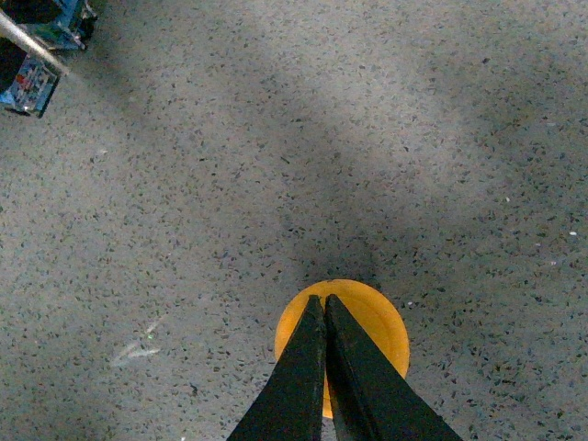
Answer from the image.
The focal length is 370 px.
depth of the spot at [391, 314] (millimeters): 107
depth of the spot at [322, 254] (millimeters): 178
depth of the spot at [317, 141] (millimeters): 197
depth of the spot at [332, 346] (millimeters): 85
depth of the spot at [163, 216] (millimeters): 206
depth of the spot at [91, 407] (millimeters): 184
